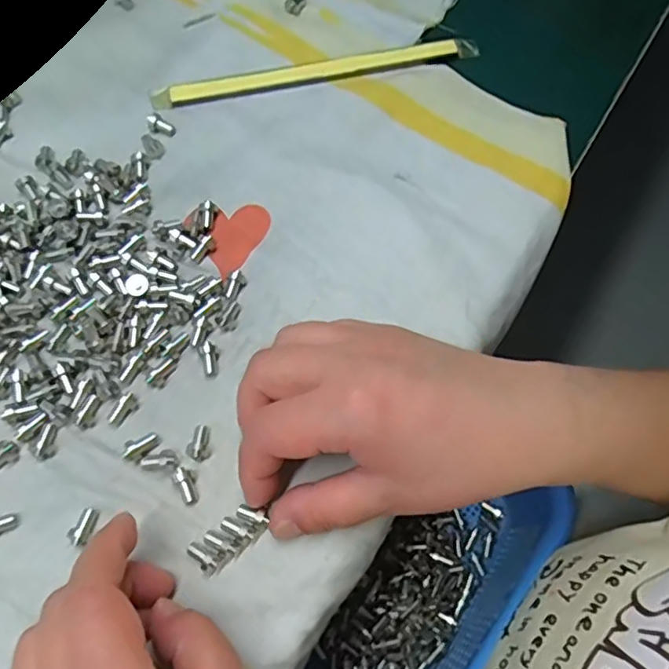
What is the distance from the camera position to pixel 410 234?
31.6 centimetres

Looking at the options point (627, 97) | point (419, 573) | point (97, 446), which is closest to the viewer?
point (97, 446)

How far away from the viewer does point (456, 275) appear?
0.307 meters

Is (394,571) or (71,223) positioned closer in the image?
(71,223)

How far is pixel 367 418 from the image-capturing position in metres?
0.220

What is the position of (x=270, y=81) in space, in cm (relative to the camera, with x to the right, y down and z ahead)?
(-3.8, -15.1, 36.0)

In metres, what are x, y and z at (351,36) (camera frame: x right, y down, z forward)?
(0.011, -0.188, 0.381)

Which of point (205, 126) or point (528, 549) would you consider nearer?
point (205, 126)

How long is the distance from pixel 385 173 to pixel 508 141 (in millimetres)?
76

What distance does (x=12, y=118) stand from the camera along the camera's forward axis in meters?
0.345

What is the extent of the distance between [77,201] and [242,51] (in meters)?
0.140

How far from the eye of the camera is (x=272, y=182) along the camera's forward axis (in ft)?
1.088

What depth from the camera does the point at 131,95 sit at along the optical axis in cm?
35.3

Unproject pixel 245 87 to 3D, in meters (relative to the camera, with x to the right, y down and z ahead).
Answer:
(-0.053, -0.147, 0.358)

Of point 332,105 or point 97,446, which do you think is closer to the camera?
point 97,446

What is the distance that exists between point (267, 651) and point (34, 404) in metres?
0.149

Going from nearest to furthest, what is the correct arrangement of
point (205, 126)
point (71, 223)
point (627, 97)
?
point (71, 223) < point (205, 126) < point (627, 97)

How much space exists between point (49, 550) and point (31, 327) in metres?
0.105

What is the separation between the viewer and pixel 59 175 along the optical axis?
12.88 inches

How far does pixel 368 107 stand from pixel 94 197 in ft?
0.534

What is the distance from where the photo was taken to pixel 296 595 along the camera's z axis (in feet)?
0.824

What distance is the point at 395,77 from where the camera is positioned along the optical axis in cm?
36.4

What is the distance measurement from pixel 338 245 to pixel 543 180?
0.408 ft
